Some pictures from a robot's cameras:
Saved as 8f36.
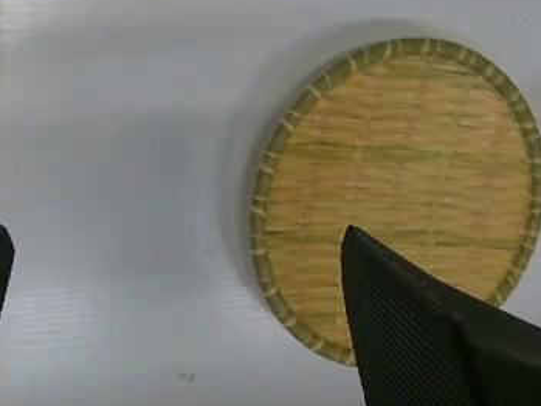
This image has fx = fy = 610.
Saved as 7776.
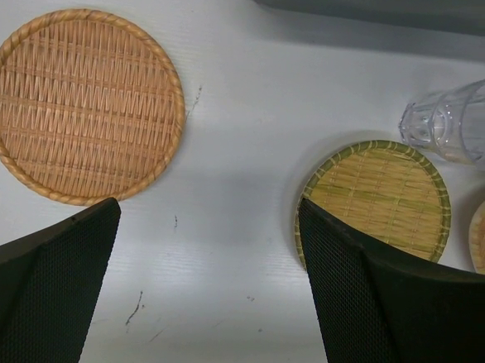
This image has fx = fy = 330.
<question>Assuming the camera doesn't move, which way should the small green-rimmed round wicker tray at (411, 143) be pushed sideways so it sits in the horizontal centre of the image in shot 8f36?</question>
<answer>left</answer>
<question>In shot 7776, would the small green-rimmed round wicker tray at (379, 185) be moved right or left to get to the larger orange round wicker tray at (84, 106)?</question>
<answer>left</answer>
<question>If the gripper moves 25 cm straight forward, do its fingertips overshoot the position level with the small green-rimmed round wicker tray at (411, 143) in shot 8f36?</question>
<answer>yep</answer>
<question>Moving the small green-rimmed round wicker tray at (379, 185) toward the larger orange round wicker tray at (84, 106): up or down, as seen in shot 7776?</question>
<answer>up</answer>
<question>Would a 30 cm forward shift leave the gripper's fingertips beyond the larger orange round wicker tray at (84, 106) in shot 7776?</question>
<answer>yep</answer>
